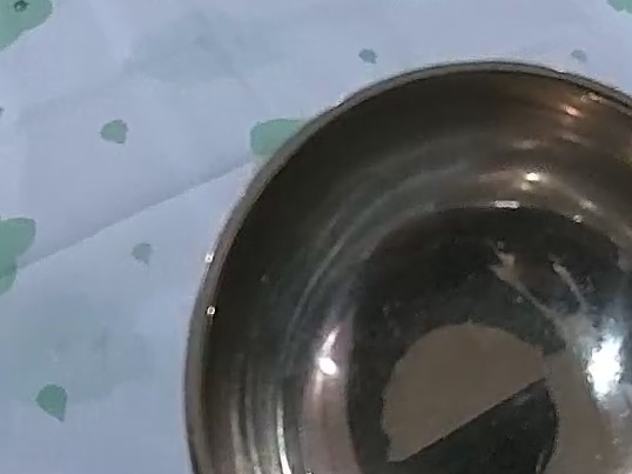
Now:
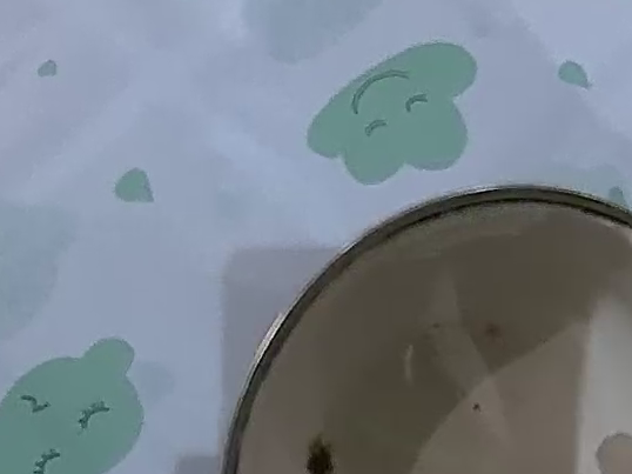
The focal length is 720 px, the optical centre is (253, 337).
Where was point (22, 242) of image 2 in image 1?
hidden
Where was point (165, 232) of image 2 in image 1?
out of view
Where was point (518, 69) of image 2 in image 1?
out of view
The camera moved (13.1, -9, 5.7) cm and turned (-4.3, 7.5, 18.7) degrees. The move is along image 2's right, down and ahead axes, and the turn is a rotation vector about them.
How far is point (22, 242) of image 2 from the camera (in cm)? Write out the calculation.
In image 1: hidden, so can't triangulate
Estimated depth ≈ 22.3 cm
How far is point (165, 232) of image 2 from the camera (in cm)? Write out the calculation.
In image 1: out of view, so can't triangulate
Estimated depth ≈ 22.3 cm
